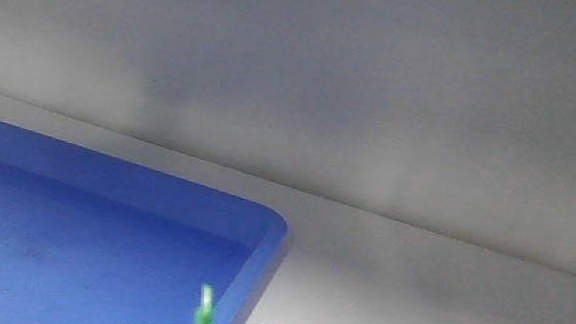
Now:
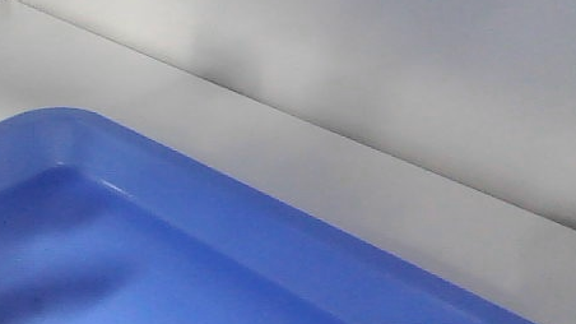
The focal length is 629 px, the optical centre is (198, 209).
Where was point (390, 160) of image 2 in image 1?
[178, 154]
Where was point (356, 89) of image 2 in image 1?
[155, 113]
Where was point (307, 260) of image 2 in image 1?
[139, 187]
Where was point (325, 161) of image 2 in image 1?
[140, 154]
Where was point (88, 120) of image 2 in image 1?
out of view
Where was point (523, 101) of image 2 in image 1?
[243, 113]
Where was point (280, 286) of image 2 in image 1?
[125, 204]
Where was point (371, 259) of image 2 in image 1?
[172, 181]
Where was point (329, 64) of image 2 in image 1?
[137, 98]
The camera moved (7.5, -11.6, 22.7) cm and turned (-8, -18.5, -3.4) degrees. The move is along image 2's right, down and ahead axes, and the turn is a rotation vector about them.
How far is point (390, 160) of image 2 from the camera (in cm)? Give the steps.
Same point in image 1: (178, 154)
Lens distortion: small
With the camera's turn undone = (178, 154) rotated by (8, 18.5, 3.4) degrees = (395, 64)
Shift in y = 64 − 160 = -96 px
Pixels from centre = 64 − 209 = -145 px
Depth = (focal length × move down − pixels from centre × move ahead) ÷ shift = (629 × (-11.6) − (-145) × 22.7) ÷ (-96) = (-7296.4 − (-3291.5)) ÷ (-96) = -4004.9 ÷ (-96) = 41.7 cm
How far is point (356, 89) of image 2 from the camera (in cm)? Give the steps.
Same point in image 1: (155, 113)
Lens distortion: small
With the camera's turn undone = (155, 113) rotated by (8, 18.5, 3.4) degrees = (373, 19)
Shift in y = 19 − 89 = -70 px
Pixels from centre = 19 − 209 = -190 px
Depth = (focal length × move down − pixels from centre × move ahead) ÷ shift = (629 × (-11.6) − (-190) × 22.7) ÷ (-70) = (-7296.4 − (-4313)) ÷ (-70) = -2983.4 ÷ (-70) = 42.6 cm
